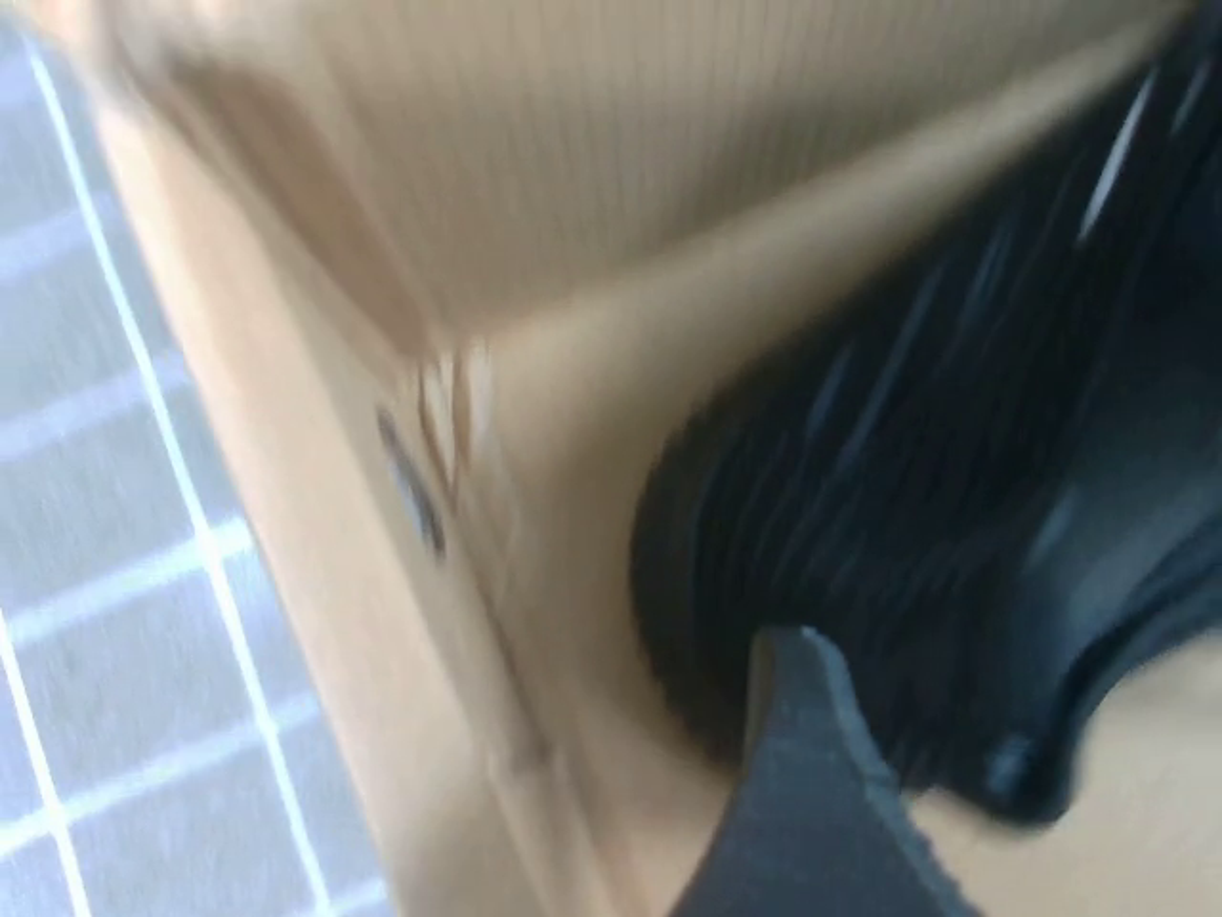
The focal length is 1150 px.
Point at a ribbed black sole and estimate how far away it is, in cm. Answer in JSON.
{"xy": [862, 556], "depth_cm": 18.3}
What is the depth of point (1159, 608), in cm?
16.8
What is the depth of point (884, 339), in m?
0.207
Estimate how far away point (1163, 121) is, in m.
0.189
